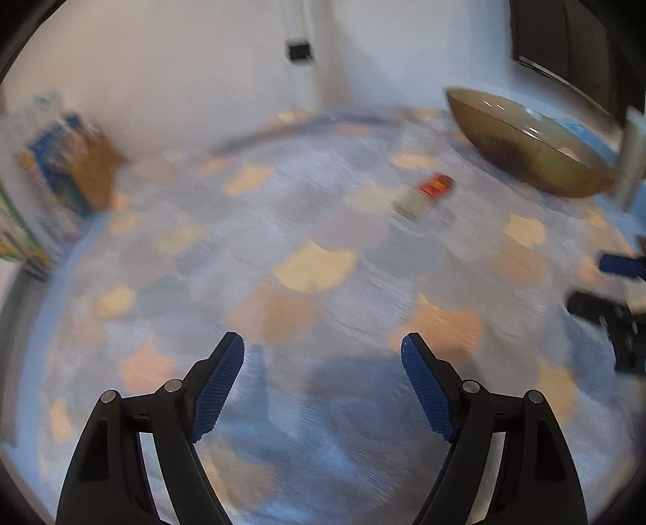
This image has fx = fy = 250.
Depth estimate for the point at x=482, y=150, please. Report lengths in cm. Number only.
22.0
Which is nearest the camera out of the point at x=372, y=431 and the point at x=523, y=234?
point at x=372, y=431
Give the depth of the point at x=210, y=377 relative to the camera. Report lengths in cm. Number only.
7.6
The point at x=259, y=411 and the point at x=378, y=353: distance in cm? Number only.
7.2
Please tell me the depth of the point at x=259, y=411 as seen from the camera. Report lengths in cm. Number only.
11.2
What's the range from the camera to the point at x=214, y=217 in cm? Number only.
22.1
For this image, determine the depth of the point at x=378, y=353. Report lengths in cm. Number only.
12.7
